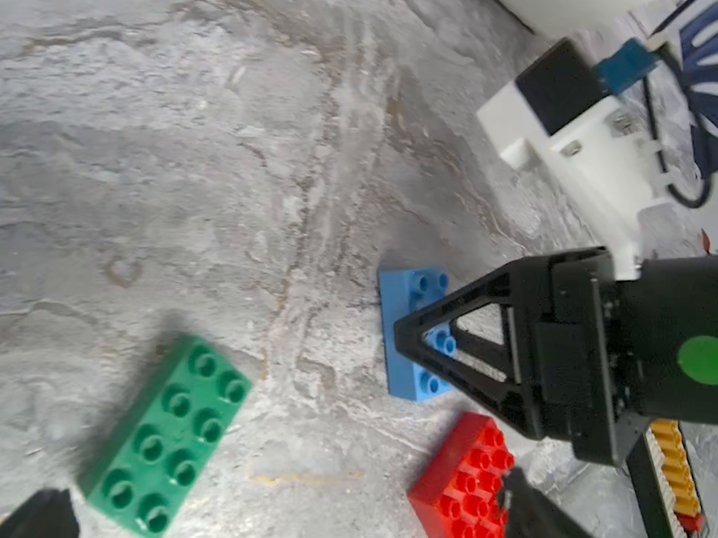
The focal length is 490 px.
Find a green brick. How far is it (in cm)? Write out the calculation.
Location: (169, 437)
Edge pixels: (130, 410), (207, 464)
Size in pixels = √((207 - 130)² + (464 - 410)²) = 94 px
Actual size ≈ 3.5 cm
Distance = focal length × actual size / size in pixels = 490 × 3.5 / 94 = 18.2 cm
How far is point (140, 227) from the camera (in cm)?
19.9
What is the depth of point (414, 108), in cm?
30.0
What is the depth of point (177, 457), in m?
0.18
